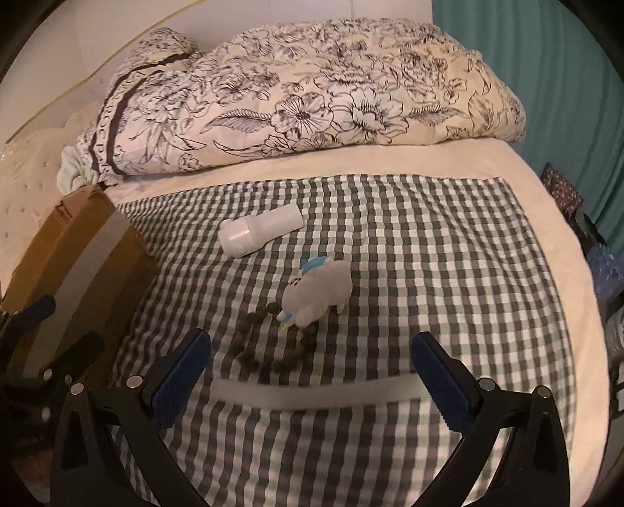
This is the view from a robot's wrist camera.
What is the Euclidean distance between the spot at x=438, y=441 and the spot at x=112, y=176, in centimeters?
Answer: 89.8
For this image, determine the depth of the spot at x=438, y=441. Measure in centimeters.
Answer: 13.1
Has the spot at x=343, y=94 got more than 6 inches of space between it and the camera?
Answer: Yes
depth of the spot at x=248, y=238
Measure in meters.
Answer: 0.262
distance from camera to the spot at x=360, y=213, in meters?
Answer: 0.284
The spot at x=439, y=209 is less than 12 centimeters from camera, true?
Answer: No
